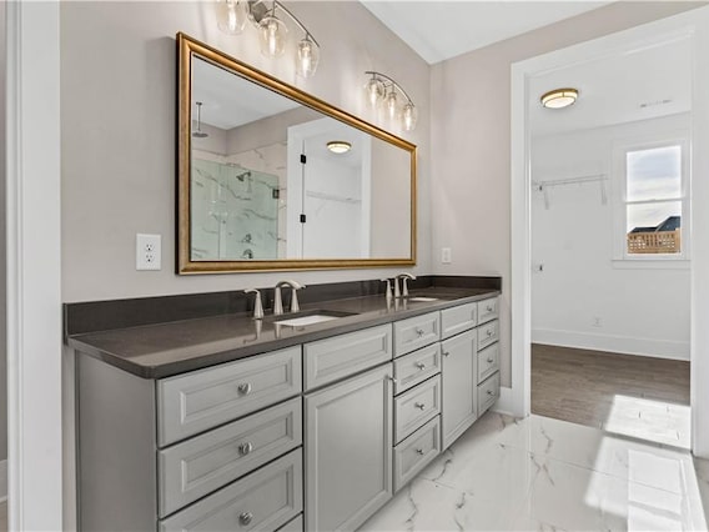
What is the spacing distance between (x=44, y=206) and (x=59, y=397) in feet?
1.88

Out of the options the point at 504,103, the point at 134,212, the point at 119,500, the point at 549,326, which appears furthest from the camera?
the point at 549,326

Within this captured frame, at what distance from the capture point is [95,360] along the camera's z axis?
117 cm

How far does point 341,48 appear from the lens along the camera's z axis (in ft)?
7.53

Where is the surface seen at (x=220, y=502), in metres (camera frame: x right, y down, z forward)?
(-0.35, 0.61, 1.05)

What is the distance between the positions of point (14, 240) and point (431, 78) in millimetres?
2894

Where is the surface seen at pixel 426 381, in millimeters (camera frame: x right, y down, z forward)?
(341, 547, 1929)

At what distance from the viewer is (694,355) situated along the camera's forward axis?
2226mm

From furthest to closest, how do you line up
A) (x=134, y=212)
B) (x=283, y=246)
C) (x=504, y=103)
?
(x=504, y=103), (x=283, y=246), (x=134, y=212)

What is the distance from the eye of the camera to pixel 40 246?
1.19m

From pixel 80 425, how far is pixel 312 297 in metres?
1.10

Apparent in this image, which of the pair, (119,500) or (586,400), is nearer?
(119,500)

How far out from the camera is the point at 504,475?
2009 mm

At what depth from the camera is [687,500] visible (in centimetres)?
180

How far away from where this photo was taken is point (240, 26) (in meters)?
1.63

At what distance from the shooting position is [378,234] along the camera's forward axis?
8.53 ft

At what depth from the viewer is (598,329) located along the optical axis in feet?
15.3

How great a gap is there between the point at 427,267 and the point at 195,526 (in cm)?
240

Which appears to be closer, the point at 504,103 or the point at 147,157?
the point at 147,157

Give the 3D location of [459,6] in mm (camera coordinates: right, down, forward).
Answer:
(647, -1588, 2494)

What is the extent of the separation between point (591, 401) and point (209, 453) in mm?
2931

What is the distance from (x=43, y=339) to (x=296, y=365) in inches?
29.2

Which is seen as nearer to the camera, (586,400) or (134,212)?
(134,212)
